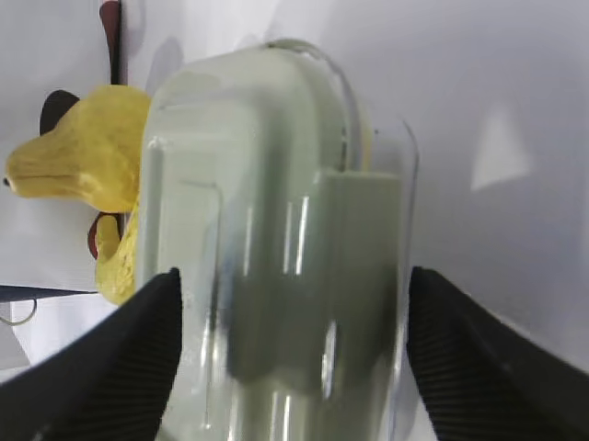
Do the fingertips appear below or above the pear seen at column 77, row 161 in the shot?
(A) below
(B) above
A
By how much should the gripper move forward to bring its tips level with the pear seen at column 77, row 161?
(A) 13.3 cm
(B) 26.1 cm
A
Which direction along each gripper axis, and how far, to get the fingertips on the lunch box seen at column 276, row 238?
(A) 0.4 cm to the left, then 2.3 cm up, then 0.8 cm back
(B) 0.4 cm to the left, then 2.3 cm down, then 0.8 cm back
A
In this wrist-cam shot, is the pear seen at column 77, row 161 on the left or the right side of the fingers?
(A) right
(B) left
B
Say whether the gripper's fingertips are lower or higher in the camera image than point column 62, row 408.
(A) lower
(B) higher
B
